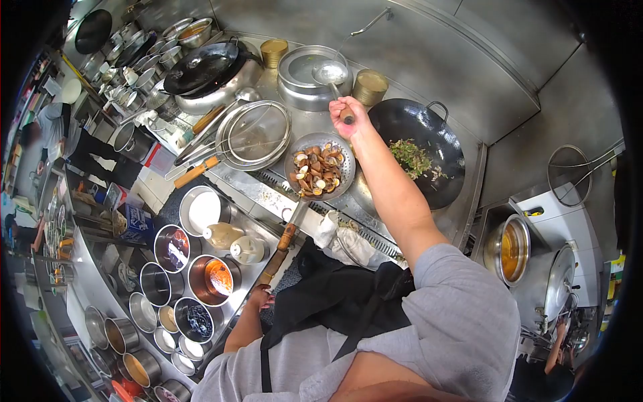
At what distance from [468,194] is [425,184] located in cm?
37.3

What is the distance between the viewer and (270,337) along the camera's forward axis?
0.240 m

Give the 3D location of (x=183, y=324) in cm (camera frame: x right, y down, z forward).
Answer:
(-50.9, 46.2, 56.0)

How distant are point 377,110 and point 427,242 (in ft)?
1.870

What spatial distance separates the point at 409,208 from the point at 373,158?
0.127m

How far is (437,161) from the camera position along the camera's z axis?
0.726 metres

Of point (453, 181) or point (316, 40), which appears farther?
point (316, 40)

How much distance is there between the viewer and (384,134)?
74.3 cm

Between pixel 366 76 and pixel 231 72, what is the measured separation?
0.702 metres

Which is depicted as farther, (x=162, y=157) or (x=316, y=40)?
(x=162, y=157)

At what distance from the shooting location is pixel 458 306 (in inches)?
6.25

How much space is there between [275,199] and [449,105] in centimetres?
101.9

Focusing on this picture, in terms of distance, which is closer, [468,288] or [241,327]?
[468,288]

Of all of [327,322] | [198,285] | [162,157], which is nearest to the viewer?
[327,322]

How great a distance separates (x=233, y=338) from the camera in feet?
1.291

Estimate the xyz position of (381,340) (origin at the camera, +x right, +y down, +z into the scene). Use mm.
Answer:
(65, 138, 167)

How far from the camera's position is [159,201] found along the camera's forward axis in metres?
1.536

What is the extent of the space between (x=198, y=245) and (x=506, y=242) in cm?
131.2

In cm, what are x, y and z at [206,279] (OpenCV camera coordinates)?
(-42.2, 29.1, 66.5)

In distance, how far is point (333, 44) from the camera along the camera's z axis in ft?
3.118

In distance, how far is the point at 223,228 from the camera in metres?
0.569

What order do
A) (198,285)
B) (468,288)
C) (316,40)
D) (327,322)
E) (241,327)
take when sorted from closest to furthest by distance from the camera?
(468,288), (327,322), (241,327), (198,285), (316,40)

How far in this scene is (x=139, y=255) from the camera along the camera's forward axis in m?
1.236
